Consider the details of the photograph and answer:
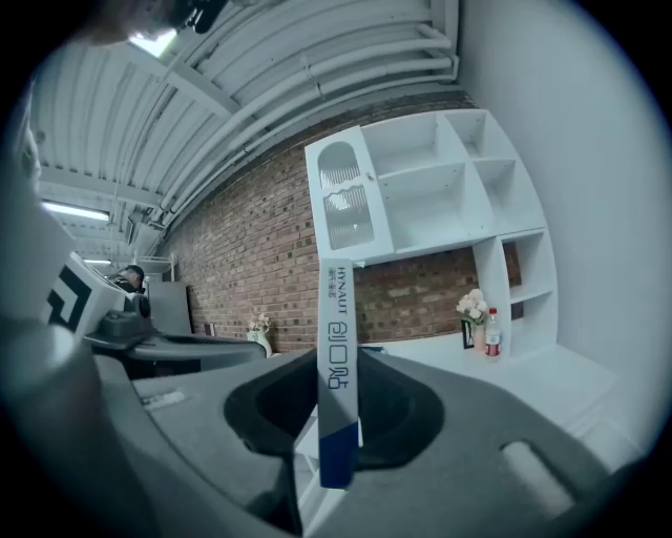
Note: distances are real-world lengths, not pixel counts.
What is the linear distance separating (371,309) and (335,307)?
87.4cm

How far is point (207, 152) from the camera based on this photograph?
107.8 centimetres

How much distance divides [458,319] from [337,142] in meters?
1.151

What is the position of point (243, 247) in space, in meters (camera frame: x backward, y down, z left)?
(-1.330, -0.176, 0.843)

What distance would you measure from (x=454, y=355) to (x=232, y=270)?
178.9 centimetres

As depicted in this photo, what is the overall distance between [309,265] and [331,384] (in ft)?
3.330

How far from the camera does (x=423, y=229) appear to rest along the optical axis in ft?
2.518

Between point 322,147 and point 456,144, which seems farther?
point 322,147

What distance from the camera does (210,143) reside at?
100.8cm

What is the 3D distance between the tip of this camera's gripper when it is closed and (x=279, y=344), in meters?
1.251

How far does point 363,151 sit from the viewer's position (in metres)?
0.629

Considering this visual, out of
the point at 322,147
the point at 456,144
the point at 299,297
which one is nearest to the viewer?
the point at 456,144

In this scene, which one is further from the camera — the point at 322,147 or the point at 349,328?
the point at 322,147

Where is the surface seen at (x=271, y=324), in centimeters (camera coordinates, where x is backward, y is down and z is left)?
(-117.7, 45.9, 50.9)

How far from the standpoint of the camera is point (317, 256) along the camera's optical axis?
3.483 feet

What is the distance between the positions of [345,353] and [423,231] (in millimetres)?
852

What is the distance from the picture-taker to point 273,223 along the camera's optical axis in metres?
1.213

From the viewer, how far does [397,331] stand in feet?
2.807

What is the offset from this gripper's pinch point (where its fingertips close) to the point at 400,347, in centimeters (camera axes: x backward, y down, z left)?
(-66.0, 38.1, -35.8)

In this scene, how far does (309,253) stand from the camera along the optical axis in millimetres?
1086

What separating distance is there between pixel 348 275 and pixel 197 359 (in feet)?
0.426

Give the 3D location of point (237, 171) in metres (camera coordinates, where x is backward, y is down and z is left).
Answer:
(-1.476, -1.074, 1.102)

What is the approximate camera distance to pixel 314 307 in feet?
3.451

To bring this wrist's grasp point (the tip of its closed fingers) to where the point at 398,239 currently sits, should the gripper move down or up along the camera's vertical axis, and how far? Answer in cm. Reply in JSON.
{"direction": "up", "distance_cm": 20.1}

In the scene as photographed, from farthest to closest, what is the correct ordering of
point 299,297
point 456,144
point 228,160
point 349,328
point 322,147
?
1. point 228,160
2. point 299,297
3. point 322,147
4. point 456,144
5. point 349,328

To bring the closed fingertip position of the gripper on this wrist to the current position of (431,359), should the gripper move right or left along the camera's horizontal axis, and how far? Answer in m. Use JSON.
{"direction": "right", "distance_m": 0.474}

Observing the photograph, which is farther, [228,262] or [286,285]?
[228,262]
